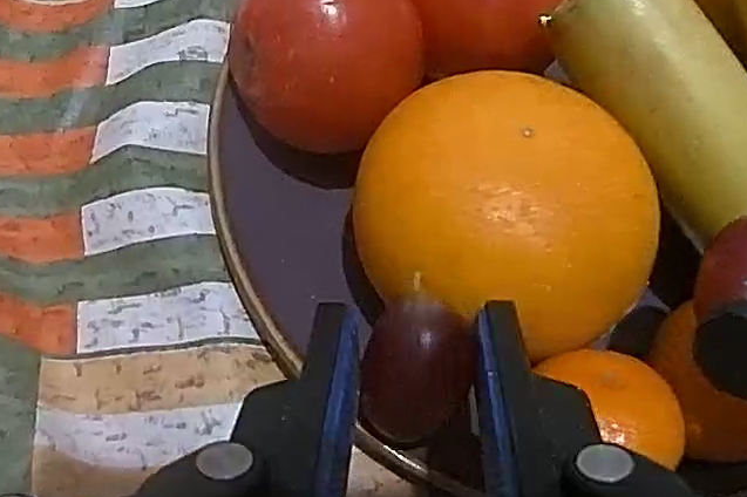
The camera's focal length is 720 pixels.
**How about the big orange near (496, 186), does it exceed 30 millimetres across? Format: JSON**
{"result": true}

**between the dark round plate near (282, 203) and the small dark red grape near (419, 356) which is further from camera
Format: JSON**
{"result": "dark round plate"}

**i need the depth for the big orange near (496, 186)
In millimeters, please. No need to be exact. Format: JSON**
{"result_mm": 128}

